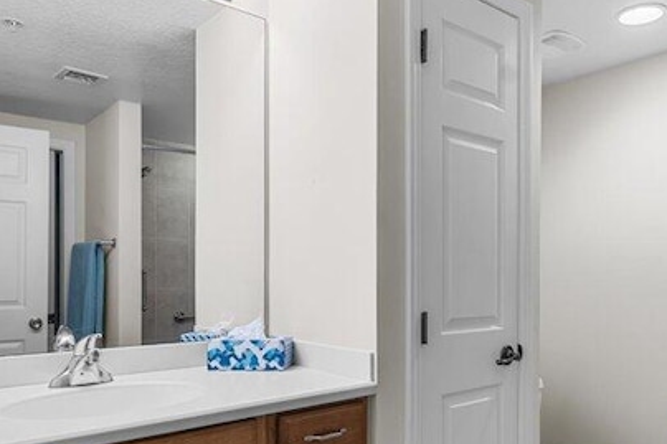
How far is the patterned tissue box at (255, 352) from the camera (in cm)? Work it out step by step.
Endpoints: (206, 354), (294, 354)
Real size ≈ 26.6 cm
Apparent size = 294 - 206 = 88 px
Focal length ≈ 580 px
Distance from the camera = focal length · real size / apparent size = 580 · 26.6 / 88 = 175.3 cm
